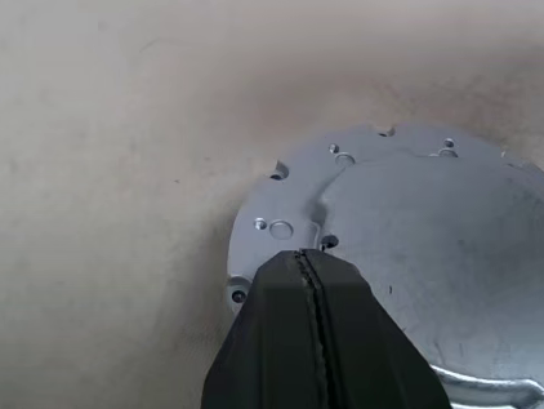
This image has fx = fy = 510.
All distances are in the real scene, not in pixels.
Based on this photo, what's the distance between point <536, 207> and point <156, 114>?

0.121 metres

Is point <32, 332> less than 0.28 metres away from where the picture was taken?

Yes

How far is point <334, 307> from where the picture was taken?

0.073 metres

Estimate how far from the lens point <156, 114> is.

0.178 metres

